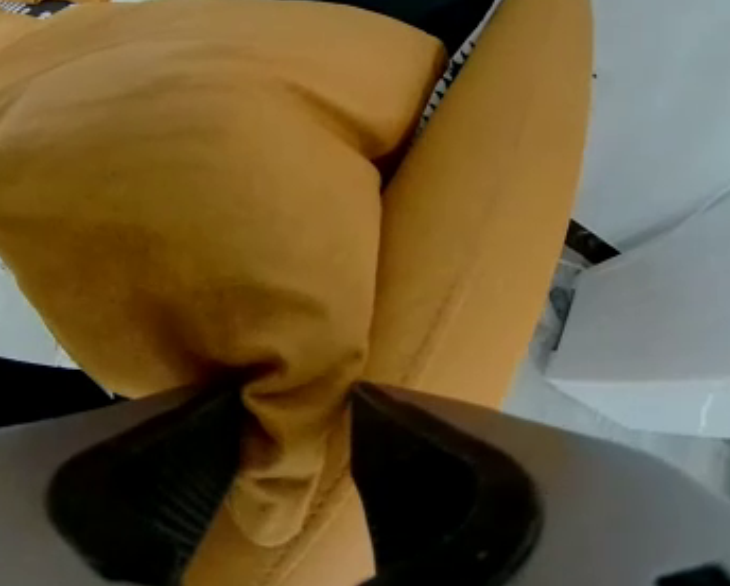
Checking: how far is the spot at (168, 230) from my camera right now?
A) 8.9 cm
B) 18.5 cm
A
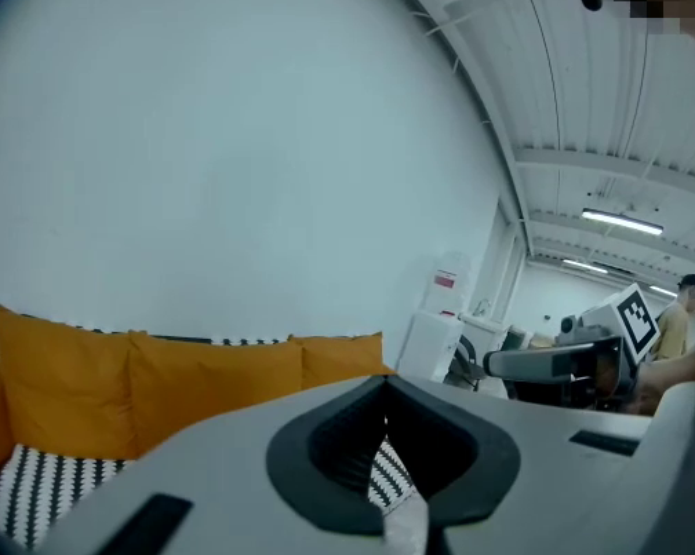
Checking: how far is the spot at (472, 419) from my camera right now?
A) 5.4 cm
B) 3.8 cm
A
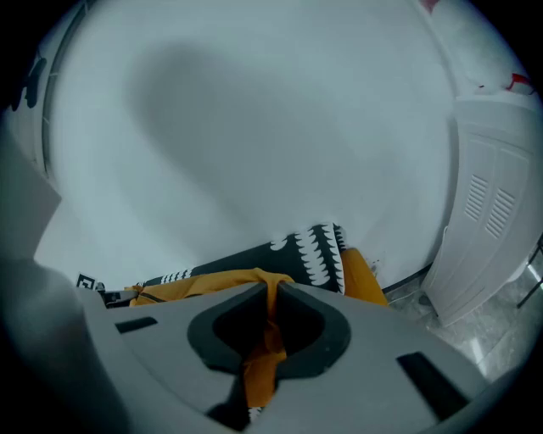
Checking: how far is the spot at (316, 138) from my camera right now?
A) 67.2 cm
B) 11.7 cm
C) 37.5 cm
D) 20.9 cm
D
